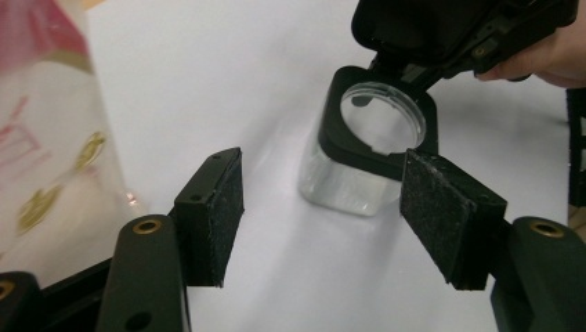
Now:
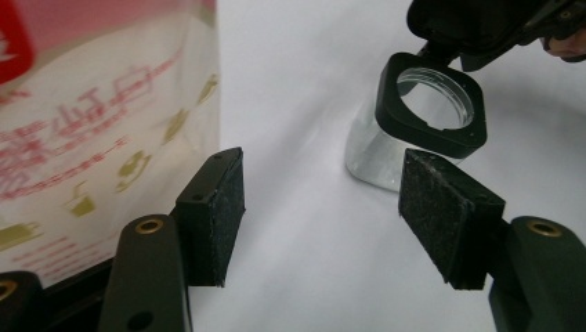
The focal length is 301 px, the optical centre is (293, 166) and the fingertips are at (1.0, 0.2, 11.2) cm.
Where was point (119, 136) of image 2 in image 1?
out of view
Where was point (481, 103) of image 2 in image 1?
[434, 119]
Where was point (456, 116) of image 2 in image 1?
[411, 133]
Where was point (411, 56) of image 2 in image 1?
[359, 69]
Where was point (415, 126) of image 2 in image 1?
[358, 152]
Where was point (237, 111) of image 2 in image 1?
[177, 135]
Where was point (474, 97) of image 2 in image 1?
[427, 113]
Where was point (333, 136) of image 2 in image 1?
[287, 155]
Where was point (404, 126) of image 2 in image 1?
[346, 152]
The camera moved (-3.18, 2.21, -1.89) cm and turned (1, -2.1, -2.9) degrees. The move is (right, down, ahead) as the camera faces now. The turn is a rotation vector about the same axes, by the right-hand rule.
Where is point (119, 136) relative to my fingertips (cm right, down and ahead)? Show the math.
Match in image 1: out of view, so can't triangulate
Estimated depth ~ 11.5 cm
Right of the camera = (x - centre x) * depth / focal length = (119 - 293) * 11.5 / 301 = -6.6 cm
Down from the camera = (y - centre y) * depth / focal length = (136 - 166) * 11.5 / 301 = -1.1 cm
From the fingertips = (right, down, depth) - fingertips = (-6.6, -1.1, 11.5) - (1.0, 0.2, 11.2) = (-7.6, -1.3, 0.3) cm
Between the fingers? no
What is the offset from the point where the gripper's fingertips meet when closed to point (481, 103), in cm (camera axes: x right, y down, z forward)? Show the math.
Match in image 1: (434, 119)
Lens distortion: small
With the camera's turn undone = (434, 119) rotated by (-1, 2.1, 2.9) degrees = (449, 131)
Shift in x = 449 - 481 = -32 px
Pixels from centre = 449 - 293 = 156 px
Depth = (focal length * move right - pixels from centre * move ahead) / shift = (301 * (-3.18) - 156 * (-1.89)) / (-32) = (-957.18 - (-294.84)) / (-32) = -662.34 / (-32) = 20.7 cm
Right of the camera ~ 13.1 cm
Down from the camera ~ -4.4 cm
From the fingertips = (right, down, depth) - fingertips = (13.1, -4.4, 20.7) - (1.0, 0.2, 11.2) = (12.1, -4.6, 9.5) cm
Between the fingers? no
